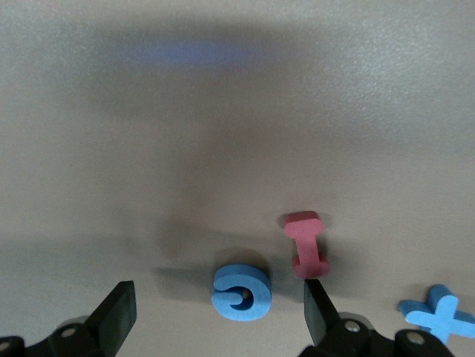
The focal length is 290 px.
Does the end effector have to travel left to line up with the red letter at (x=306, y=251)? no
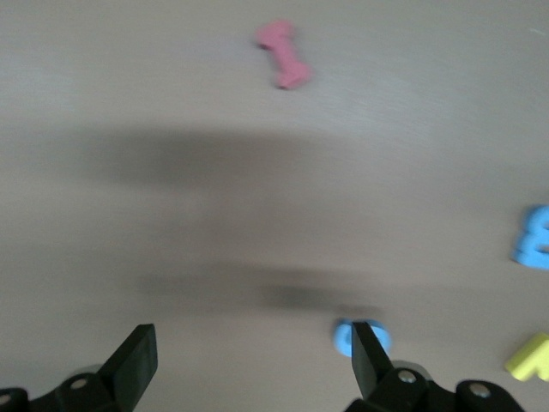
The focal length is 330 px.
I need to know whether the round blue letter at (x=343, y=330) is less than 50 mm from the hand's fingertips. no
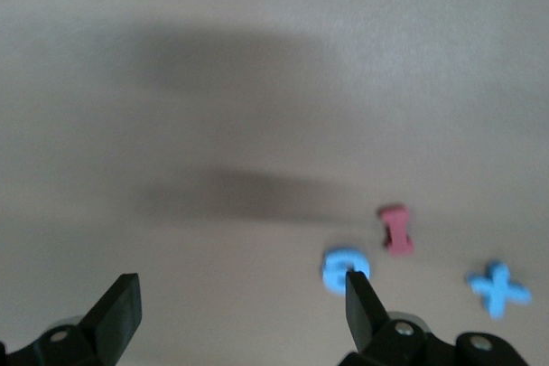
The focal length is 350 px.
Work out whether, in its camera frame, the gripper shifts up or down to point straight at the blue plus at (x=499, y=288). Go down.
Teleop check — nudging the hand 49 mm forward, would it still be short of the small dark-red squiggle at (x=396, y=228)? yes
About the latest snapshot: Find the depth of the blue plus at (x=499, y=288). The camera is 231 mm from the blue plus at (x=499, y=288).
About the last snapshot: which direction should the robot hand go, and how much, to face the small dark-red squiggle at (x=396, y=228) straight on Go 96 mm right and 1 mm up.
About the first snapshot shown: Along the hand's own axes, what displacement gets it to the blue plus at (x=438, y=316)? Looks like 108 mm right, 4 mm down and 27 mm back.
